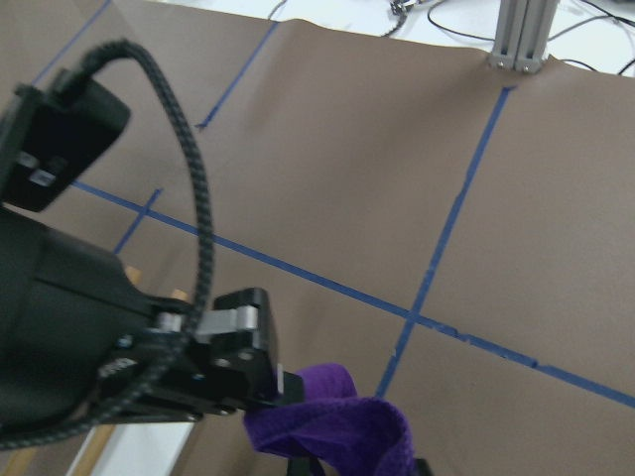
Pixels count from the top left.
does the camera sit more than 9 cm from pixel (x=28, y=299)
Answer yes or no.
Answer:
Yes.
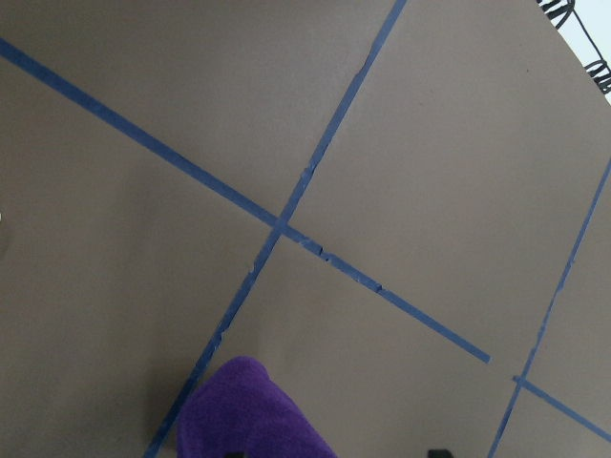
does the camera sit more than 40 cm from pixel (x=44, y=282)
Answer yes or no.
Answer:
No.
